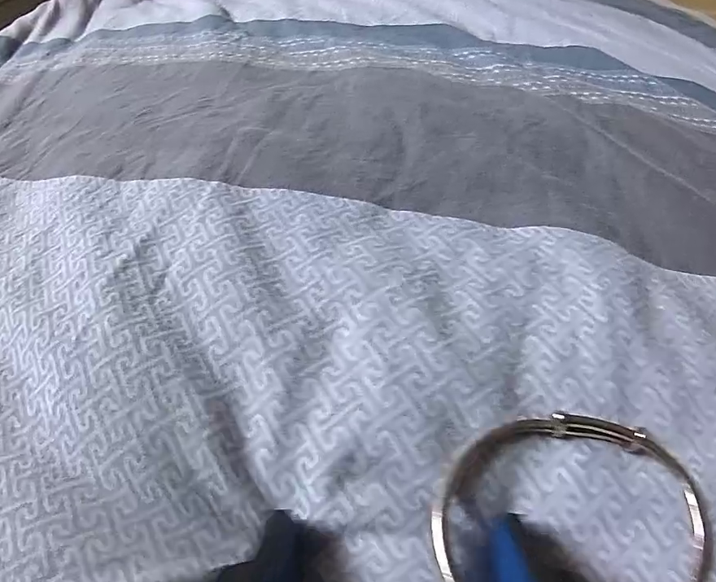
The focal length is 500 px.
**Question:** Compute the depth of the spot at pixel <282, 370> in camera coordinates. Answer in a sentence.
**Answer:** I'd estimate 0.127m.

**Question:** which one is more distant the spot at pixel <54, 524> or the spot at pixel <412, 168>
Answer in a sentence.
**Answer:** The spot at pixel <412, 168> is deeper.

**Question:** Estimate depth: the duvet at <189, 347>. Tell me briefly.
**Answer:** Estimated at 0.133m.

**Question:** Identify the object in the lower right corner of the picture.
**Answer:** It is a thin, shiny metal ring that looks like a bangle.

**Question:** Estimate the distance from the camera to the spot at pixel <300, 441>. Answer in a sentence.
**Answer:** Its depth is about 0.113m.

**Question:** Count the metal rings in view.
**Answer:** Just one.

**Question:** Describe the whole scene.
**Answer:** A rumpled fabric cover, apparently bedding, fills nearly the whole view, with a pale interlocking pattern in front and grey, blue and white bands further back. A shiny metal ring lies on it at the lower right. Two dark gripper tips, one showing some blue, poke in at the bottom edge.

